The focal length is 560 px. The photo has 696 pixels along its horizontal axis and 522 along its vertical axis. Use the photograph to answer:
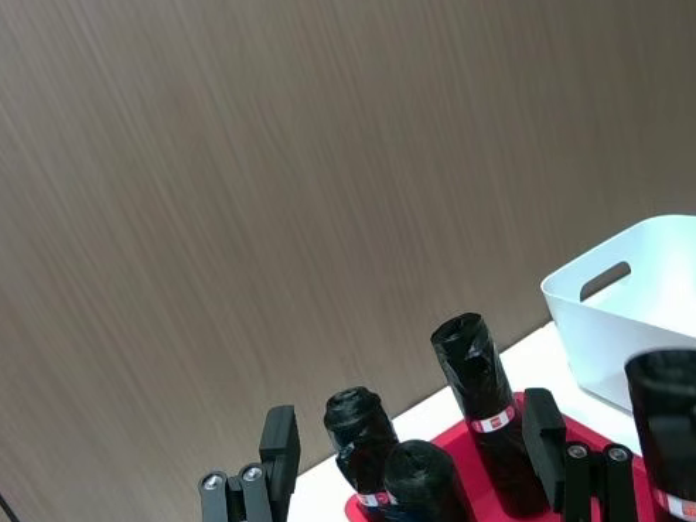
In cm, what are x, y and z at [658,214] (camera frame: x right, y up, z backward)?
(42.7, 6.4, -73.3)

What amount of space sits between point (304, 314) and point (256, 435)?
0.13 meters

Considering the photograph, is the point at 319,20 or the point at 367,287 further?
the point at 367,287

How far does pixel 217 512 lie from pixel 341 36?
18.60 inches

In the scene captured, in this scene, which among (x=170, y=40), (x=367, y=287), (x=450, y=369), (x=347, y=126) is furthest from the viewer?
(x=367, y=287)

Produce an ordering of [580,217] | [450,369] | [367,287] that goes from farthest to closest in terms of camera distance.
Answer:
[580,217], [367,287], [450,369]

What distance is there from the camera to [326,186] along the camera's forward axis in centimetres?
55.2

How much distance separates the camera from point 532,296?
0.68 m

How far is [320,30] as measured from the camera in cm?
52.2

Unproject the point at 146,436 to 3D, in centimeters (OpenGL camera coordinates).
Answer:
(-18.2, -15.9, -52.7)

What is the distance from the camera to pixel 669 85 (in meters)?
0.70

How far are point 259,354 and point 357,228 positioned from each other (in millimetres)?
157

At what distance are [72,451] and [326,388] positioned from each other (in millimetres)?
234

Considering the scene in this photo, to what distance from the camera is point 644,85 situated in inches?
27.02

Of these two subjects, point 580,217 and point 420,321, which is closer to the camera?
point 420,321

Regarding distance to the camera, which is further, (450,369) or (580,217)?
(580,217)

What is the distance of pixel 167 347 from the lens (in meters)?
0.52

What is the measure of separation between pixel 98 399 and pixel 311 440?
0.21m

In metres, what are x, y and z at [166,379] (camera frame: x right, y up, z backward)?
(-0.165, -0.108, -0.526)

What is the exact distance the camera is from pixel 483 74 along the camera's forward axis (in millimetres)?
596

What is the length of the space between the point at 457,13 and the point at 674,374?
446mm

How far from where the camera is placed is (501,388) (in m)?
0.41

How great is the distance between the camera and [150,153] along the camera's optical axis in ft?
1.60
